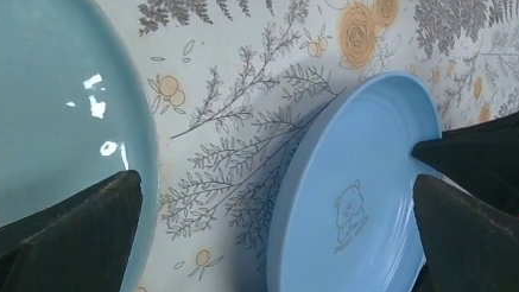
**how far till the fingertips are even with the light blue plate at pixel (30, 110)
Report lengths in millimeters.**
26

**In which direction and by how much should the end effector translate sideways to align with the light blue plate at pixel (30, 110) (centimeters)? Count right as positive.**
-9

